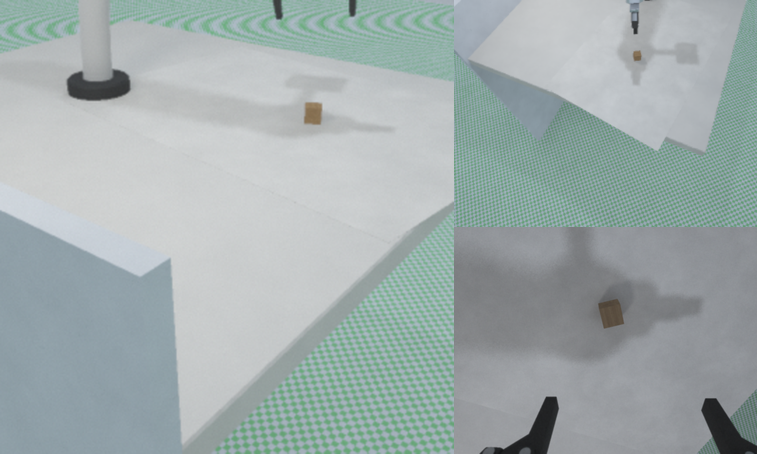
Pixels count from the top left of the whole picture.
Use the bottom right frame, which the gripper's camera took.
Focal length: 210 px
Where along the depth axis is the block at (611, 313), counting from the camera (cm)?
21.2 centimetres
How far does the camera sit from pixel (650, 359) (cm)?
26.4 centimetres
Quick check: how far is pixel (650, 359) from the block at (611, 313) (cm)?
8.8 centimetres
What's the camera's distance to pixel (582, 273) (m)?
0.214 metres
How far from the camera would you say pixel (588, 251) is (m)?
0.206 metres
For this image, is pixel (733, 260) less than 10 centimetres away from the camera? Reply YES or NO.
NO
